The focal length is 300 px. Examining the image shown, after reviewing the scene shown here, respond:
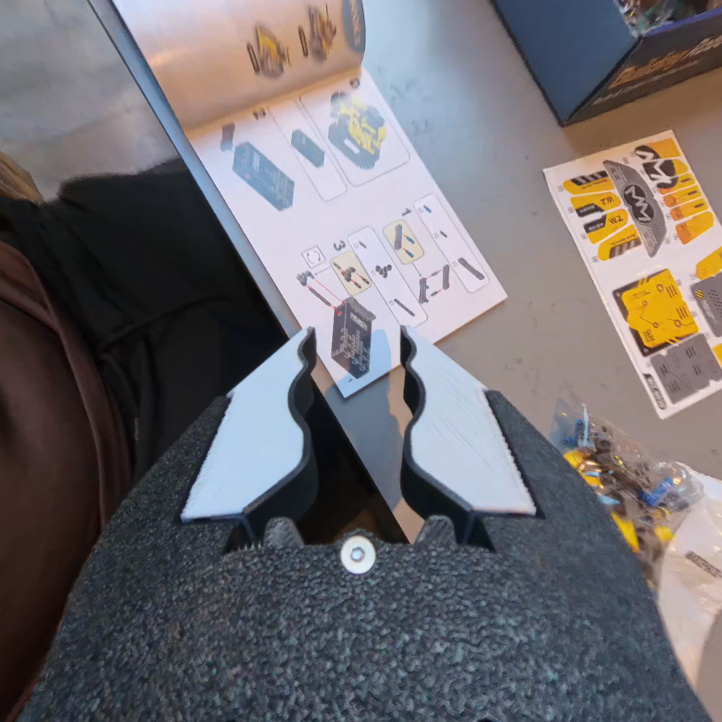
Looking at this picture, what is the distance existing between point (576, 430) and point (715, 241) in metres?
0.200

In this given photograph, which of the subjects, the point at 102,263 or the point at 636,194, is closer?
the point at 636,194

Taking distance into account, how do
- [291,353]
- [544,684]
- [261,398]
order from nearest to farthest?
[544,684] → [261,398] → [291,353]

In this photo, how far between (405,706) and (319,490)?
0.807 feet

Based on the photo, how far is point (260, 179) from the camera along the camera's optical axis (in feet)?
0.615

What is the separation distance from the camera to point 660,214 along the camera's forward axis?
0.746 feet

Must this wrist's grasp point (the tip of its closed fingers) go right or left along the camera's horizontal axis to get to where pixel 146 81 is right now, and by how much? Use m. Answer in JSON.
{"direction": "left", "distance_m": 0.131}

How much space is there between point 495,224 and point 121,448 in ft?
1.004

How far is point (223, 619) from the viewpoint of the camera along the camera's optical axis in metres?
0.044

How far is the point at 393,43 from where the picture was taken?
21.5cm

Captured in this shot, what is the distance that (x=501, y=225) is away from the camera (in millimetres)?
208

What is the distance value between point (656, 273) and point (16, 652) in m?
0.460

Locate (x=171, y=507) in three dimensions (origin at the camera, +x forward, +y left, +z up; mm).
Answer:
(63, 39, -30)

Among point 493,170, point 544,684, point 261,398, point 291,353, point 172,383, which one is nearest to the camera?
point 544,684

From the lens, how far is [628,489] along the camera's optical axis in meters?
0.170

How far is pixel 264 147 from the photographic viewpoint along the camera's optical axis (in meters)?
0.190

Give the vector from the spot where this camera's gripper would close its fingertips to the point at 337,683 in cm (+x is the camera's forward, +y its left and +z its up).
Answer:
(-11.4, 0.3, -5.5)

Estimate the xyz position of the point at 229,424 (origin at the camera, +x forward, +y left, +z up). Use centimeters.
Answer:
(8.2, 3.6, -1.7)

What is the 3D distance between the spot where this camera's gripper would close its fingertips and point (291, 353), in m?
0.049

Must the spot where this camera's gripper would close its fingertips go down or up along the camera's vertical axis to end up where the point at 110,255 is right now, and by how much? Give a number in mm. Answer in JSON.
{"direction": "up", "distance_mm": 79}

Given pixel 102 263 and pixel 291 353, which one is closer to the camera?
pixel 291 353

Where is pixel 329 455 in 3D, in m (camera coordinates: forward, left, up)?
(0.264, 0.028, -0.082)

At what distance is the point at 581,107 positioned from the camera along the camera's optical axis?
210 millimetres

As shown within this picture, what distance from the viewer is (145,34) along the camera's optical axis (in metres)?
0.153

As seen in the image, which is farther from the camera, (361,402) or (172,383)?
(172,383)

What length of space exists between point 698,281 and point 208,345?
0.393 m

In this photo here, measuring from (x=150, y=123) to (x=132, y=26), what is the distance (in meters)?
1.034
